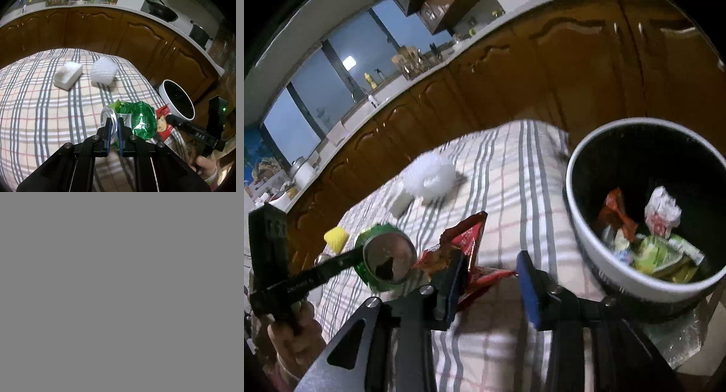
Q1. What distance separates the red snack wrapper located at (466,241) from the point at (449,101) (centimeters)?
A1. 150.2 centimeters

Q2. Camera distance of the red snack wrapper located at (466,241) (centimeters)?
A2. 12.6 centimeters

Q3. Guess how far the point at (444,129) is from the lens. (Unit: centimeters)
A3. 141.2 centimeters

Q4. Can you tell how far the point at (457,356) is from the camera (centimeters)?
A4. 11.1 centimeters

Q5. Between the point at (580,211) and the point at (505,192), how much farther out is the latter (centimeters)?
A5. 8.7 centimeters

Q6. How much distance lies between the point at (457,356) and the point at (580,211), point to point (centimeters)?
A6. 15.0 centimeters

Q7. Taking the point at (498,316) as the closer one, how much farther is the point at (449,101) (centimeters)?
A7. 117.8 centimeters

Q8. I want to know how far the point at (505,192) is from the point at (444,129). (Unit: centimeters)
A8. 139.9 centimeters

